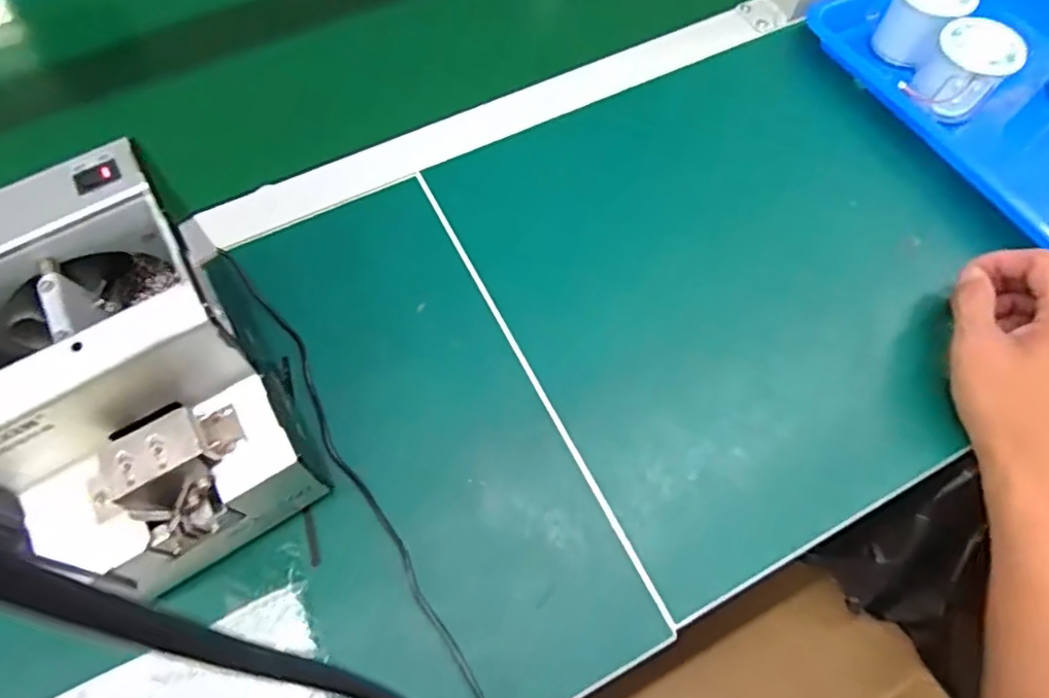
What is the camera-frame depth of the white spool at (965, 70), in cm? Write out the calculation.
Edge pixels: (1006, 25), (923, 108)
Physical size across the line of sight ≈ 8.9 cm
Size in pixels = √((1006 - 923)² + (108 - 25)²) = 117 px
Focal length ≈ 640 px
Depth = focal length × physical size / size in pixels = 640 × 8.9 / 117 = 48.7 cm
